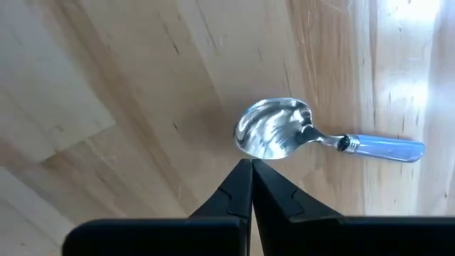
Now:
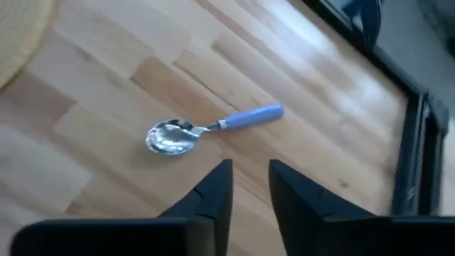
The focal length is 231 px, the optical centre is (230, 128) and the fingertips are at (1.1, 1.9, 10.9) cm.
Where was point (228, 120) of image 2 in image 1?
[360, 142]
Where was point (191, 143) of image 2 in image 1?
[290, 150]
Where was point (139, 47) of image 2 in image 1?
out of view
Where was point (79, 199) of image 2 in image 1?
[74, 155]
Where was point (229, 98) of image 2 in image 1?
[381, 103]
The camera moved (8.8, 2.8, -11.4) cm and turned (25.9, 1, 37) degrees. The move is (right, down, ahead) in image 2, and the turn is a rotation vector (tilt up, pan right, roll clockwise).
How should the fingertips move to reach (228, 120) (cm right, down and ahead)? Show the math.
In image 1: (360, 142)
Lens distortion: small
Corrected for the turn = (360, 142) rotated by (-25.9, -1, -37) degrees = (376, 159)
Parallax in x = 376 - 228 = 148 px
Pixels from centre = 376 - 230 = 146 px
Depth = (focal length * move right - pixels from centre * move ahead) / parallax = (231 * 8.8 - 146 * (-11.4)) / 148 = (2032.8 - (-1664.4)) / 148 = 3697.2 / 148 = 25.0 cm
Right of the camera = (x - centre x) * depth / focal length = (228 - 230) * 25.0 / 231 = -0.2 cm
Down from the camera = (y - centre y) * depth / focal length = (120 - 128) * 25.0 / 231 = -0.9 cm
From the fingertips = (right, down, depth) - fingertips = (-0.2, -0.9, 25.0) - (1.1, 1.9, 10.9) = (-1.3, -2.8, 14.1) cm
If I closed now, would that point be between the fingertips? no
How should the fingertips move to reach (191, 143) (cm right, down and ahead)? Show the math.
In image 1: (290, 150)
Lens distortion: small
Corrected for the turn = (290, 150) rotated by (-25.9, -1, -37) degrees = (329, 212)
Parallax in x = 329 - 191 = 138 px
Pixels from centre = 329 - 230 = 99 px
Depth = (focal length * move right - pixels from centre * move ahead) / parallax = (231 * 8.8 - 99 * (-11.4)) / 138 = (2032.8 - (-1128.6)) / 138 = 3161.4 / 138 = 22.9 cm
Right of the camera = (x - centre x) * depth / focal length = (191 - 230) * 22.9 / 231 = -3.9 cm
Down from the camera = (y - centre y) * depth / focal length = (143 - 128) * 22.9 / 231 = 1.5 cm
From the fingertips = (right, down, depth) - fingertips = (-3.9, 1.5, 22.9) - (1.1, 1.9, 10.9) = (-5.0, -0.4, 12.0) cm
If I closed now, would that point be between the fingertips? no
